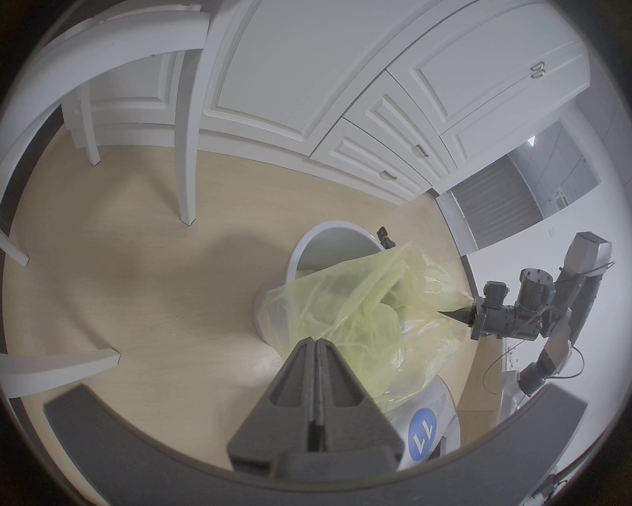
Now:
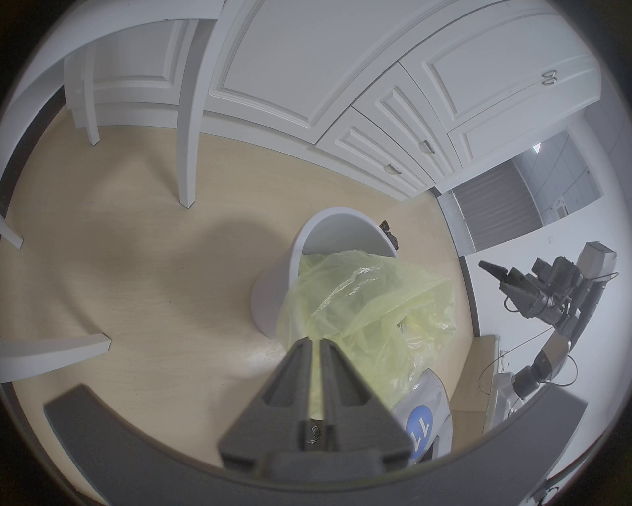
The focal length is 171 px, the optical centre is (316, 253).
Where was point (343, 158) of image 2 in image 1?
[338, 168]
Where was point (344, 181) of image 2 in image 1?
[340, 189]
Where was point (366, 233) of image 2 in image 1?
[361, 244]
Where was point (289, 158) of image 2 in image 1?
[286, 171]
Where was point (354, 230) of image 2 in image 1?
[349, 241]
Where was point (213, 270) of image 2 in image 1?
[216, 284]
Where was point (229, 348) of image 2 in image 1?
[235, 359]
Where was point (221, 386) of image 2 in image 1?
[228, 395]
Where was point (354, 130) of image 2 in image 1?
[346, 140]
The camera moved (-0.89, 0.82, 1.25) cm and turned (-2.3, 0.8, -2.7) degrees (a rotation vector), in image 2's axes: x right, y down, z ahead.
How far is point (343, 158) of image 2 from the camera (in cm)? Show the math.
Same point in image 1: (338, 168)
Lens distortion: too large to triangulate
Depth by eye ≈ 61.0 cm
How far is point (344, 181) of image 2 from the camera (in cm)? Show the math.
Same point in image 1: (340, 189)
Lens distortion: small
Corrected for the turn = (340, 189) rotated by (2.3, -0.8, 2.7) degrees = (341, 182)
Disparity in x = 341 - 344 = -3 px, too small to triangulate
Depth by eye ≈ 71.3 cm
